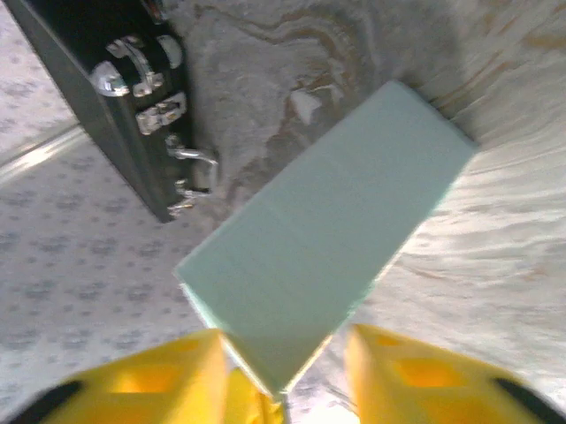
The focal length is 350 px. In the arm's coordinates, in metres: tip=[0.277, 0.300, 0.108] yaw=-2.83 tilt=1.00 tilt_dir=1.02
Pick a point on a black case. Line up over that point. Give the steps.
Black case: at (115, 62)
Going straight down, the gripper lands at: (478, 166)
Gap right in the picture ~ -0.204 m
Gap up in the picture ~ -0.037 m, after correcting for the viewing angle (in raw pixels, the point is above the landing spot)
Picture right, in the arm's axes = (cos(yaw), sin(yaw)) = (cos(-2.83), sin(-2.83)) = (-0.952, -0.307)
Picture up, in the arm's axes = (-sin(yaw), cos(yaw)) = (0.307, -0.952)
Move = gap right * picture right + gap up * picture up = -0.204 * (-0.952, -0.307) + (-0.037) * (0.307, -0.952) = (0.183, 0.098) m
Target = tip + move = (0.277, 0.300) + (0.183, 0.098) = (0.460, 0.398) m
Length of the move = sqrt(0.183**2 + 0.098**2) = 0.208 m
Lined up before moving (within 0.02 m)? 0.208 >= 0.02, so no
